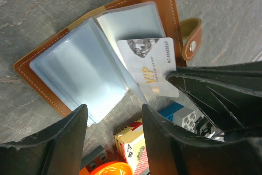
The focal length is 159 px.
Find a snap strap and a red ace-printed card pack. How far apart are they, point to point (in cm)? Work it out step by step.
Snap strap: pixel (192, 40), depth ≈ 13.2 cm
Red ace-printed card pack: pixel (134, 146), depth ≈ 22.4 cm
Gap in the image plane ≈ 12.9 cm
Depth gap = 22.4 − 13.2 = 9.2 cm
Distance = √(gap in the image plane² + depth gap²) = √(12.9² + 9.2²) = 15.8 cm
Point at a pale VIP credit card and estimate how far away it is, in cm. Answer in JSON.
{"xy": [150, 66], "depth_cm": 16.6}
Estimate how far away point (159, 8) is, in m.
0.13
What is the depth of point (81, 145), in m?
0.12
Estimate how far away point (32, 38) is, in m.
0.13
